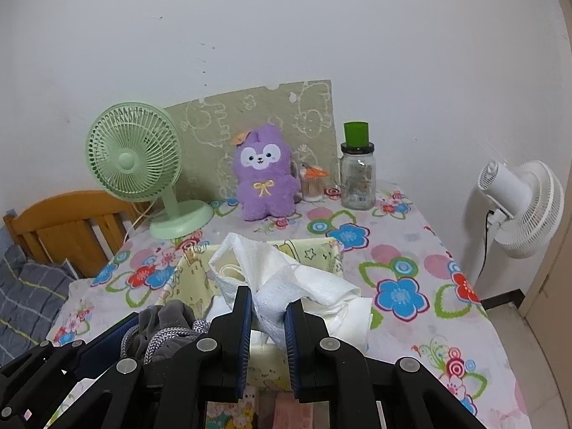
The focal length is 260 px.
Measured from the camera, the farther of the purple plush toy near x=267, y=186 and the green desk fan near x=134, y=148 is the purple plush toy.
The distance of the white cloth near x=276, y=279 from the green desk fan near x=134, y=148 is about 42.6 centimetres.
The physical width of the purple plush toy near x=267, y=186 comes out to 12.0 centimetres.
